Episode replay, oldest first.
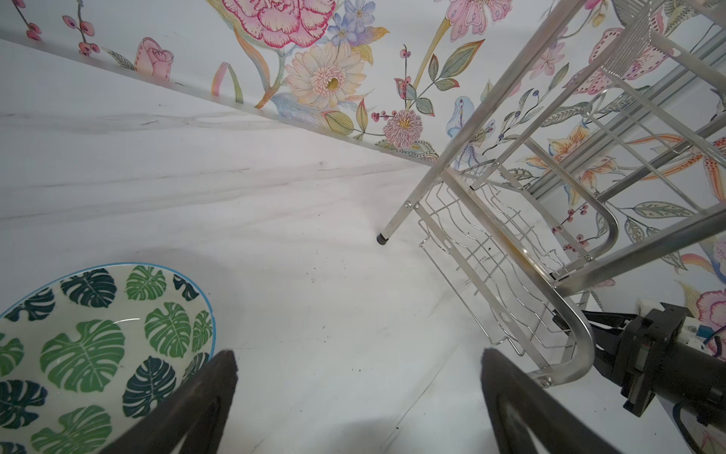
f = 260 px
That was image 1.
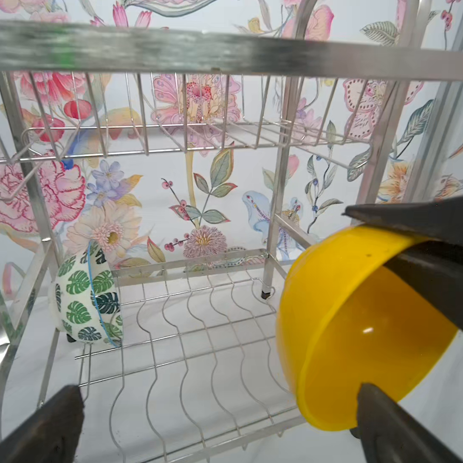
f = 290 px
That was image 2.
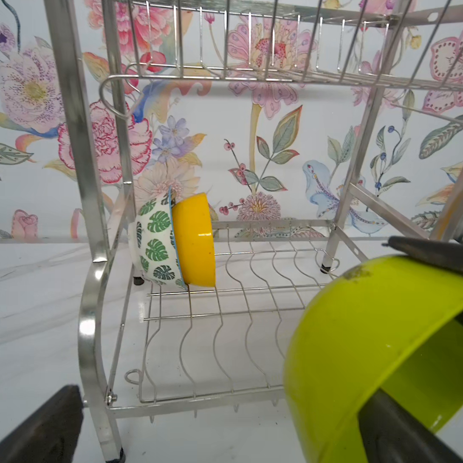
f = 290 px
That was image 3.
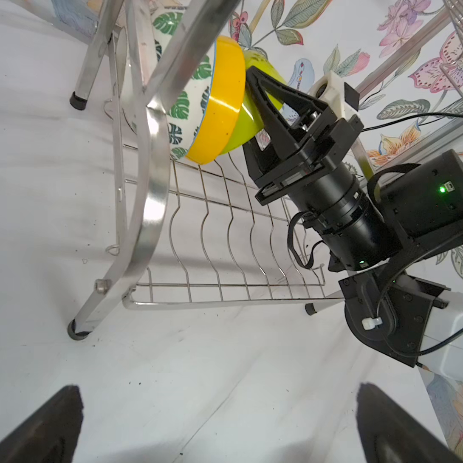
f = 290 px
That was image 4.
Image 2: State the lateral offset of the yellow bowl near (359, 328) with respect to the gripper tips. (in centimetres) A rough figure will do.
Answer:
right: 9
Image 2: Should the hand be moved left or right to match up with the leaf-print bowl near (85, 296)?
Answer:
left
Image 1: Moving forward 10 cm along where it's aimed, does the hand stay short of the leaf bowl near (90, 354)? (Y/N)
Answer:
N
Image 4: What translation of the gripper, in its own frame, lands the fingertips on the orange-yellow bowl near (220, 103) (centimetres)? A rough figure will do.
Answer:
right: 0, up: 8, forward: 19
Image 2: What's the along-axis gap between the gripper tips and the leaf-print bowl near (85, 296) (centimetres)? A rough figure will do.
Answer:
17
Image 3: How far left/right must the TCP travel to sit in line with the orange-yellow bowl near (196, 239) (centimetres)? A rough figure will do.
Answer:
left: 2
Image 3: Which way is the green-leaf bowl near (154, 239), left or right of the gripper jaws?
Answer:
left
